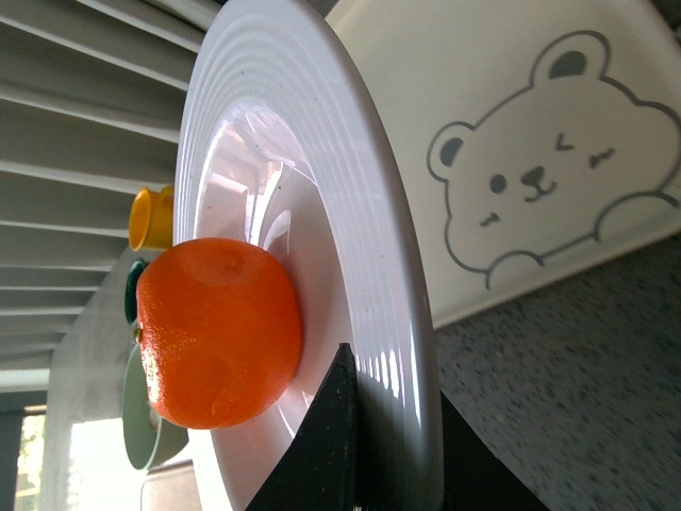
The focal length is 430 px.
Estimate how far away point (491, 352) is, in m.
0.208
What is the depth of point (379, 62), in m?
0.301
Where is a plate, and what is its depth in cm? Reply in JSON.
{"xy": [287, 169], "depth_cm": 15.9}
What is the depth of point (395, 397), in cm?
6.8
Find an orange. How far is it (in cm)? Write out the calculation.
Pixel: (218, 313)
Endpoints: (208, 238), (231, 423)
Size in the image = √((231 − 208)² + (423 − 238)²) = 186 px
Physical size ≈ 6.8 cm
Depth = focal length × physical size ÷ size in the image = 430 × 6.8 ÷ 186 = 15.7 cm
